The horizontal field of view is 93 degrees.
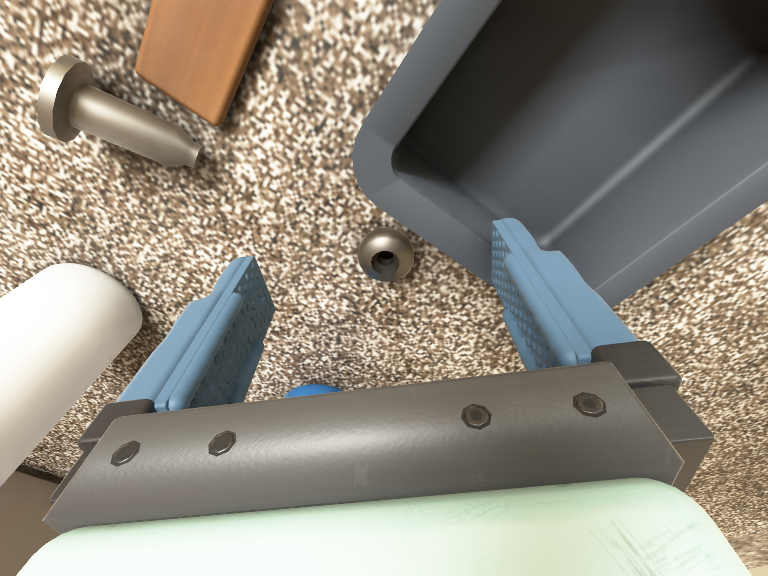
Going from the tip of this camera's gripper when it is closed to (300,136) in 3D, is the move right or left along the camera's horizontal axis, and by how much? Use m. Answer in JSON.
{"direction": "left", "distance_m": 0.038}

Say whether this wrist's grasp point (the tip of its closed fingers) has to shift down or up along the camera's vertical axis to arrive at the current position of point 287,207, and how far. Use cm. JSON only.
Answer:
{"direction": "up", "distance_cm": 3.6}

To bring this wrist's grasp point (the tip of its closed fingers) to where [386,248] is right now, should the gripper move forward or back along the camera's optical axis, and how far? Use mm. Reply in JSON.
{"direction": "forward", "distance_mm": 45}

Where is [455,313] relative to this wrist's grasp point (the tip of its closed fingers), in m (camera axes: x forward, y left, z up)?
(0.086, -0.050, -0.025)

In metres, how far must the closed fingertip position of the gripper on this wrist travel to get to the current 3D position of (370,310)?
0.092

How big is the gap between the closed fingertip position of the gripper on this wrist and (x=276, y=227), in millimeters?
86

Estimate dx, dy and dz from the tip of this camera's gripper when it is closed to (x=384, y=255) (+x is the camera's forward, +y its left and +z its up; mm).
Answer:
(64, -4, 11)

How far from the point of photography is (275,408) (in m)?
0.067

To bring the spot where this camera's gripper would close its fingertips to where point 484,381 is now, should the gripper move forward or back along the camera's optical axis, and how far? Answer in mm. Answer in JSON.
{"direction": "back", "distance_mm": 88}

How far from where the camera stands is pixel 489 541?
0.044m

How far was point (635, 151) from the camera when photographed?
17.3 centimetres

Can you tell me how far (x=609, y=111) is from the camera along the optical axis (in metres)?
0.164

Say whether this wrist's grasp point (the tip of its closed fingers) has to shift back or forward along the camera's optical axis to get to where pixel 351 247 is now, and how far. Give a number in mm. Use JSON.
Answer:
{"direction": "forward", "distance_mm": 62}

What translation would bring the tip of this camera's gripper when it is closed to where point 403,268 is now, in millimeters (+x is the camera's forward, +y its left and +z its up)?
(52, -14, 3)

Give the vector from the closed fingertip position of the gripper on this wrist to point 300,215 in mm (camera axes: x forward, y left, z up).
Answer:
(52, 43, 32)

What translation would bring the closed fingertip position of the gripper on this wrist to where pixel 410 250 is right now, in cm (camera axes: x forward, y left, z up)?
(4.9, -1.8, 1.2)

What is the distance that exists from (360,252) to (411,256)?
28mm

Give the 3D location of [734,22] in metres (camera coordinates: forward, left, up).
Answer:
(0.144, -0.137, 0.104)

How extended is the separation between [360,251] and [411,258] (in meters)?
0.029

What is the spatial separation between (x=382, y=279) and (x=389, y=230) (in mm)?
29
